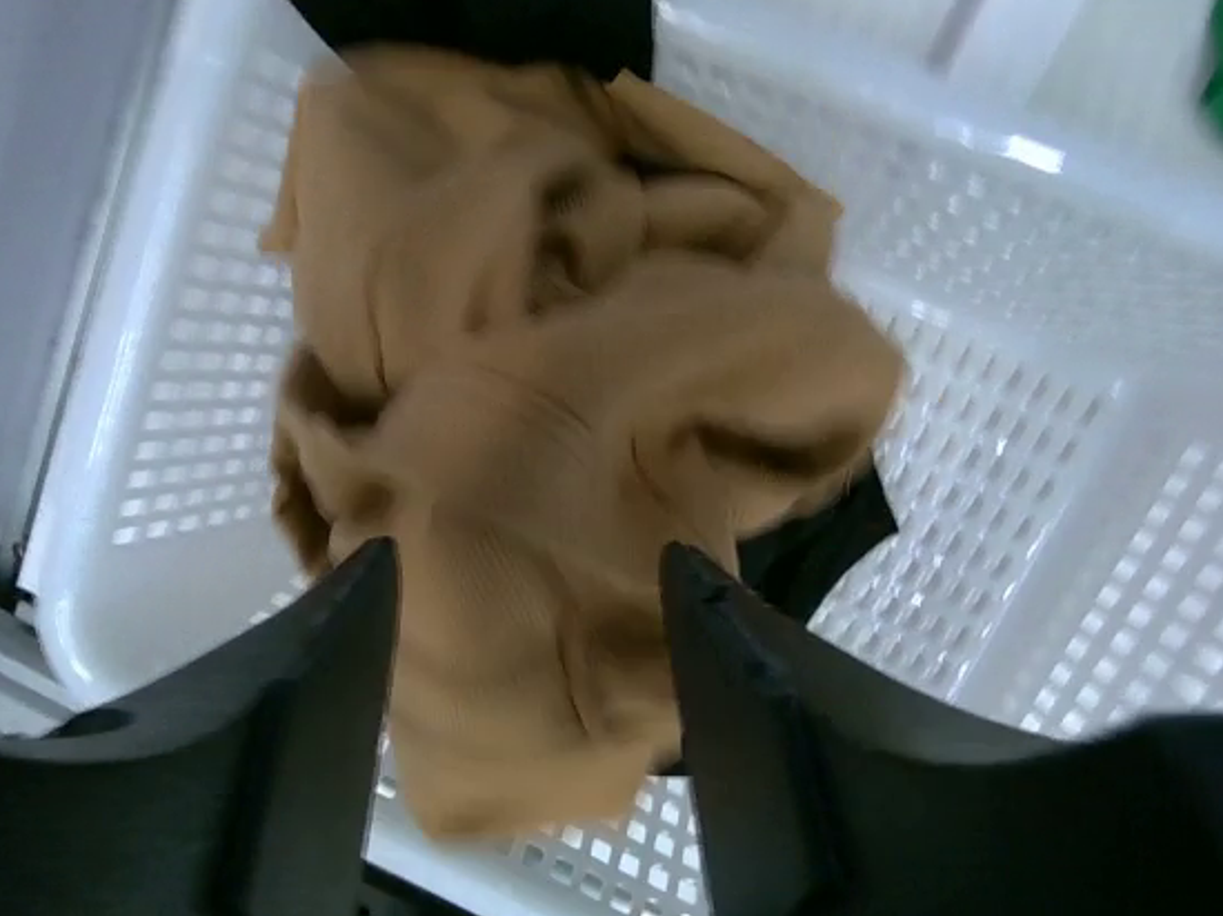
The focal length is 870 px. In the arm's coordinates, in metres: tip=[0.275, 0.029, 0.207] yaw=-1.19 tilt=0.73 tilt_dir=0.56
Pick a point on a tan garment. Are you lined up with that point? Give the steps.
Tan garment: pixel (570, 365)
Where the gripper would land, going straight down: (575, 503)
Error right in the picture ≈ -0.003 m
Error up in the picture ≈ 0.030 m
Picture right, in the arm's axes = (cos(yaw), sin(yaw)) = (cos(-1.19), sin(-1.19)) = (0.372, -0.928)
Picture up, in the arm's axes = (-sin(yaw), cos(yaw)) = (0.928, 0.372)
Move = error right × picture right + error up × picture up = -0.003 × (0.372, -0.928) + 0.030 × (0.928, 0.372) = (0.027, 0.014) m
Goal = tip + move = (0.275, 0.029) + (0.027, 0.014) = (0.302, 0.043) m
Distance to move = √(0.027² + 0.014²) = 0.030 m
Lined up (within 0.02 m)? 0.030 ≥ 0.02, so no
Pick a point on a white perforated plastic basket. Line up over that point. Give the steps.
White perforated plastic basket: pixel (1064, 588)
Where the gripper would land, going straight down: (575, 503)
Error right in the picture ≈ 0.159 m
Error up in the picture ≈ -0.053 m
Picture right, in the arm's axes = (cos(yaw), sin(yaw)) = (cos(-1.19), sin(-1.19)) = (0.372, -0.928)
Picture up, in the arm's axes = (-sin(yaw), cos(yaw)) = (0.928, 0.372)
Move = error right × picture right + error up × picture up = 0.159 × (0.372, -0.928) + (-0.053) × (0.928, 0.372) = (0.010, -0.167) m
Goal = tip + move = (0.275, 0.029) + (0.010, -0.167) = (0.285, -0.138) m
Distance to move = √(0.010² + (-0.167)²) = 0.167 m
Lined up to begin with (within 0.02 m)? 0.167 ≥ 0.02, so no
